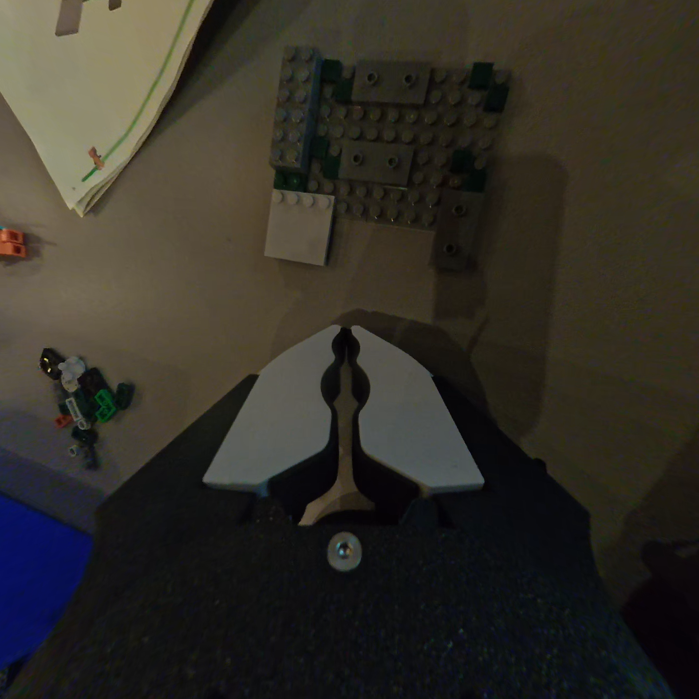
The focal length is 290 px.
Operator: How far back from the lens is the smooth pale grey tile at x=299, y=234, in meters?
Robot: 0.145 m
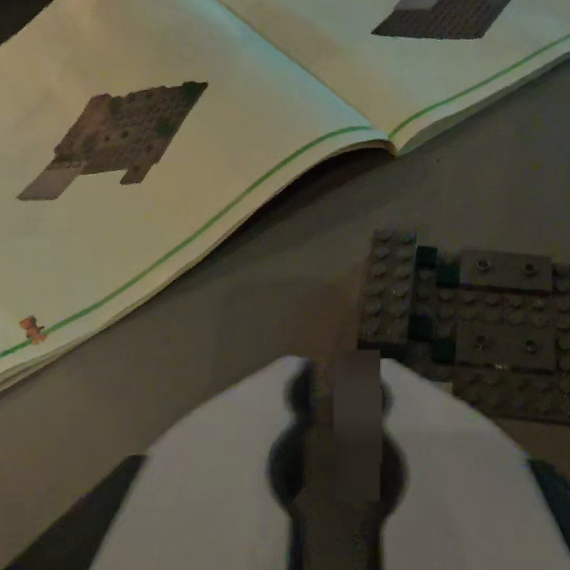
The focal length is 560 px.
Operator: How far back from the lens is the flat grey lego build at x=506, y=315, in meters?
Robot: 0.187 m
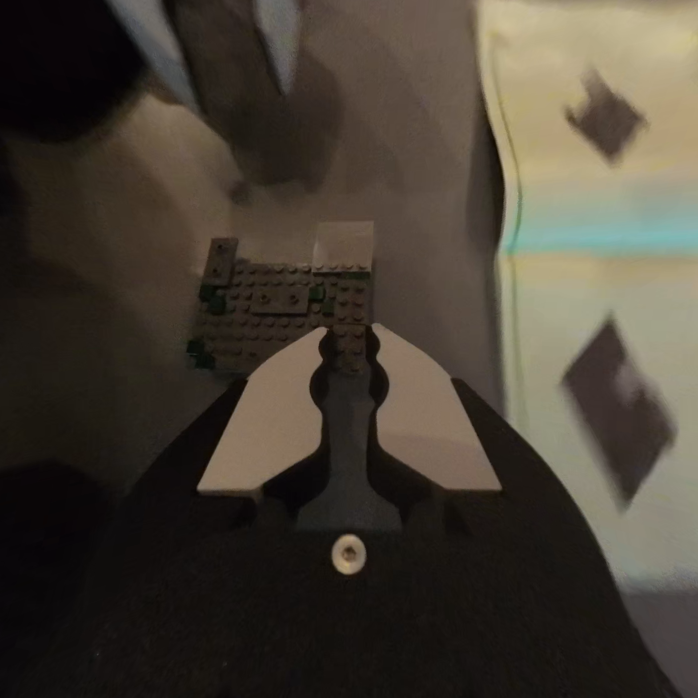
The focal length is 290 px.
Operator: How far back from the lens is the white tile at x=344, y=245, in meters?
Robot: 0.161 m
